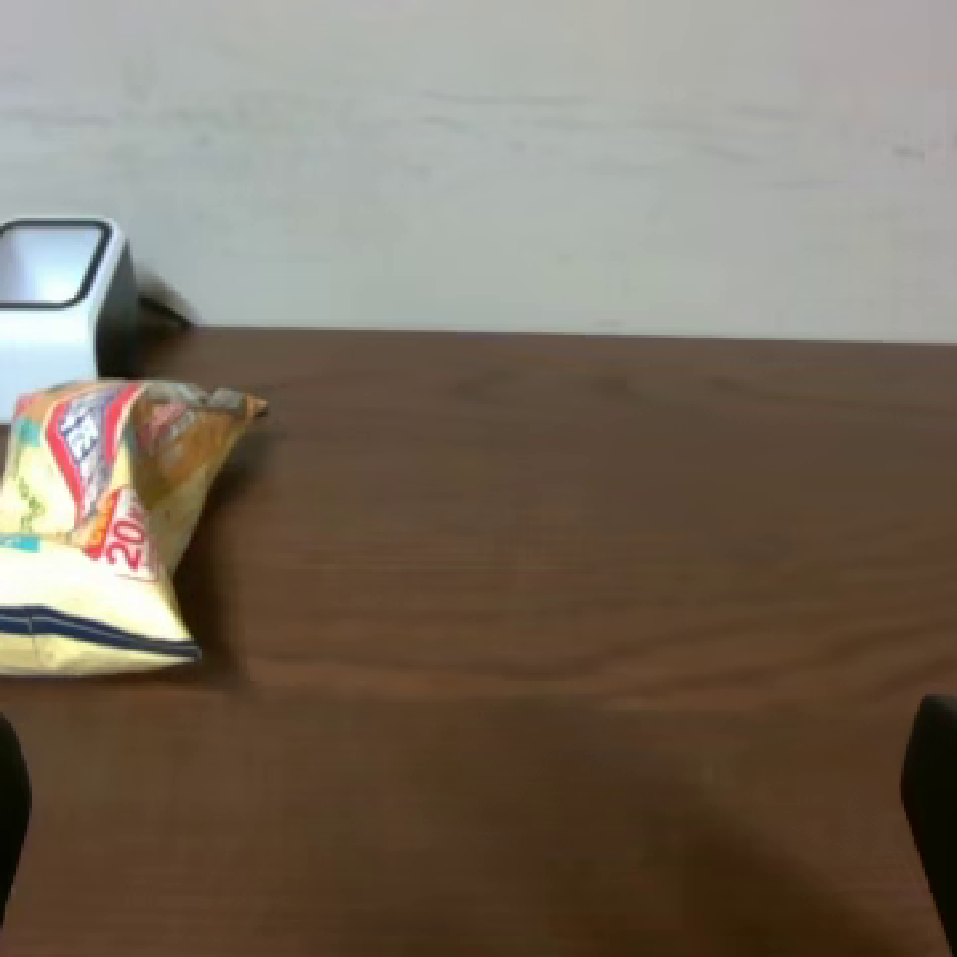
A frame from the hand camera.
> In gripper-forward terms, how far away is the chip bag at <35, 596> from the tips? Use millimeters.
It's 172mm.
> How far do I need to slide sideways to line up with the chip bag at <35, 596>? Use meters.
Looks like 0.140m to the left.
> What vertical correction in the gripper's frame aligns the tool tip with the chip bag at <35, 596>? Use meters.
Move the gripper 0.086m down.
